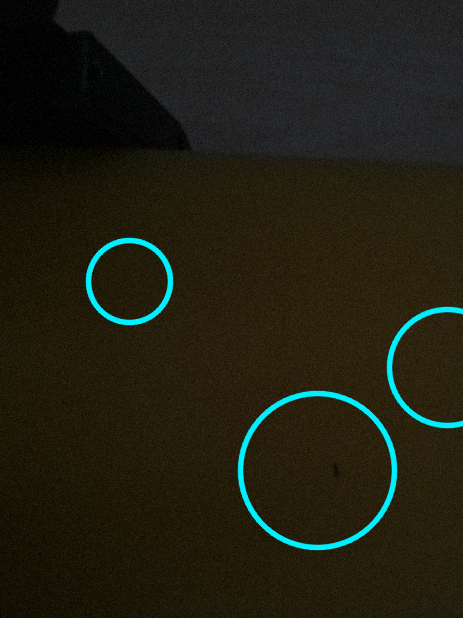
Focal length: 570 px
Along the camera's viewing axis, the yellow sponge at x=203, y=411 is 2.5 in out.
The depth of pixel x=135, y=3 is 6.1 in.
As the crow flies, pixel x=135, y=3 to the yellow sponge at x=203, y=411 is 5.3 in.
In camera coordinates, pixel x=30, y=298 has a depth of 2.4 in.
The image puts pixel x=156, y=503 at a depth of 2.4 in.
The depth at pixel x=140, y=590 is 2.4 in.
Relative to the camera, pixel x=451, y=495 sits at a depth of 2.6 in.
